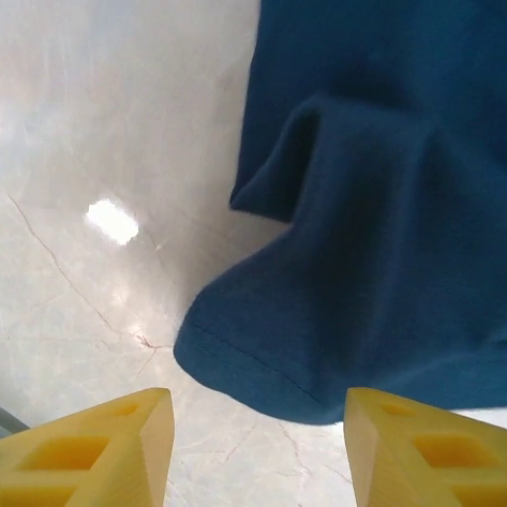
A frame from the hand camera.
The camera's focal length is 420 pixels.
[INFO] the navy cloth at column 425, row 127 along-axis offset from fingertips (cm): 3.7
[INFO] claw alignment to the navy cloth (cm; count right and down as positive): 4.0, -5.5
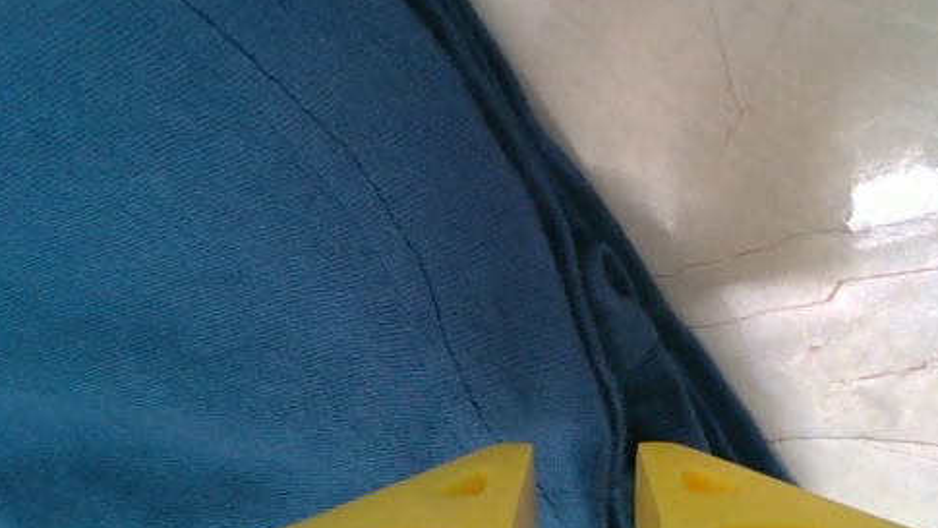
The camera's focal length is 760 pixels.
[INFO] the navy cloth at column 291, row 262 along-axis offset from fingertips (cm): 1.8
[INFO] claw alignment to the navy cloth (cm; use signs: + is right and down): -3.9, -2.0
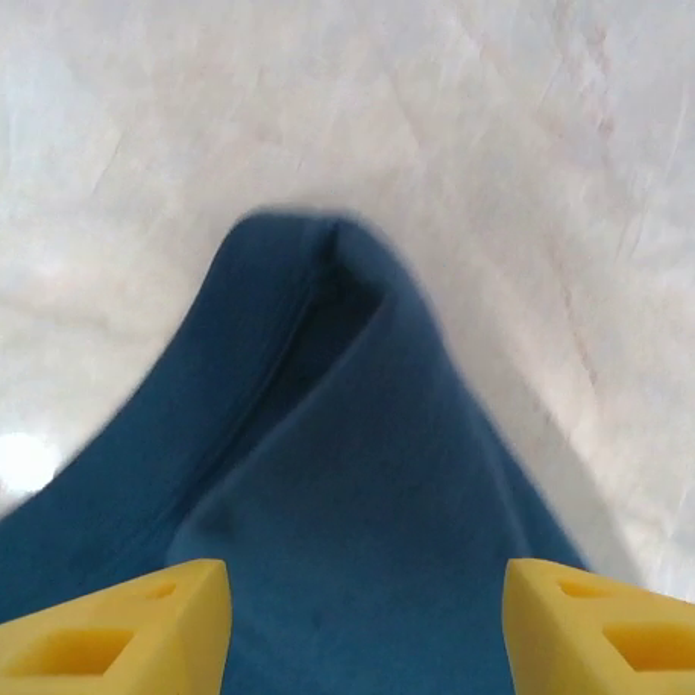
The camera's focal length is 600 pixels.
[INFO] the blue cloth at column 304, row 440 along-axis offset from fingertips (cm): 4.8
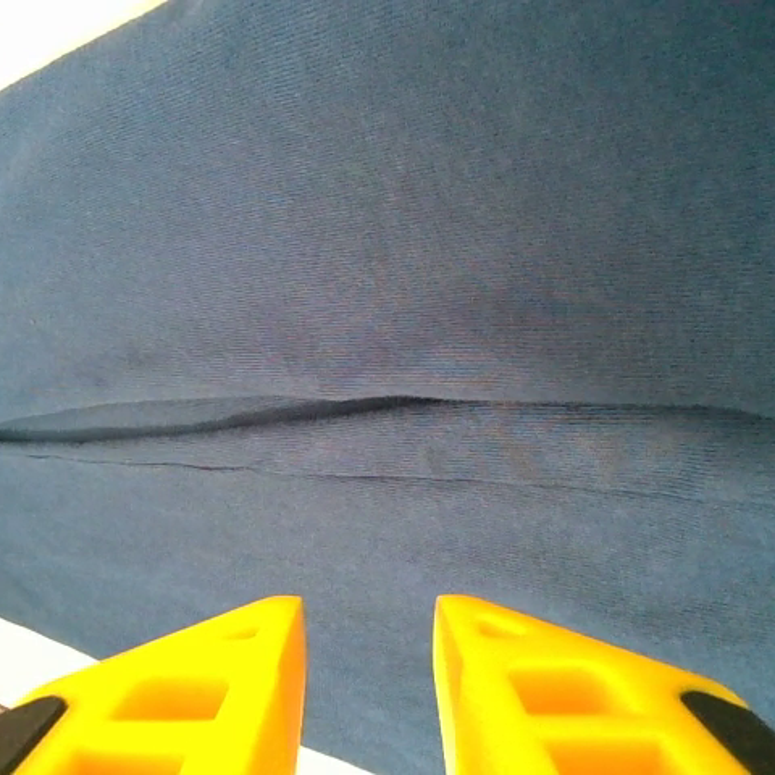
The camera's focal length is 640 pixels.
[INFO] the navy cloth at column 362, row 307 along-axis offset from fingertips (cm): 6.4
